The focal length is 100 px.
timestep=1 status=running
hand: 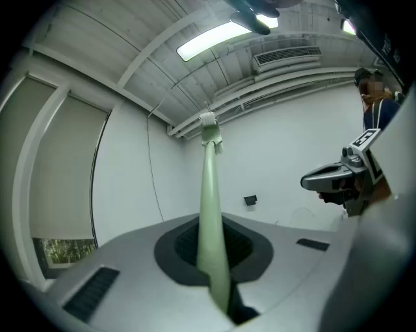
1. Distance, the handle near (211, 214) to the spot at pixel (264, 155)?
Best guess: 5.2ft.
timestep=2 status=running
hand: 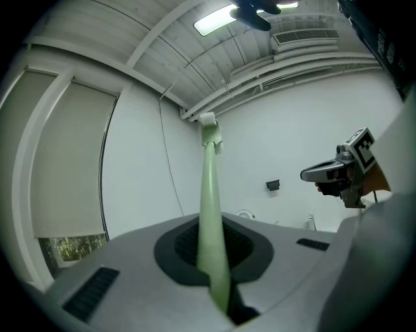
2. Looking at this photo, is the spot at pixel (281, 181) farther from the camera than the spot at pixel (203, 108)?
nope
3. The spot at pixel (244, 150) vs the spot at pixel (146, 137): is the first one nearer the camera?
nope
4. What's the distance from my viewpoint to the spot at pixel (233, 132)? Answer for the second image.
About 5.3ft.
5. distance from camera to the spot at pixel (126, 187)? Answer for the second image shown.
2.3ft or so.
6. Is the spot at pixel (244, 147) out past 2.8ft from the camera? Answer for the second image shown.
yep
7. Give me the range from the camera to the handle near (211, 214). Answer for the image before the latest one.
0.3ft from the camera.
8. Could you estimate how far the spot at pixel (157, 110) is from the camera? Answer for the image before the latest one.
It's about 4.5ft away.
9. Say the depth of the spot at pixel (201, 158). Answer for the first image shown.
I'd say 6.2ft.
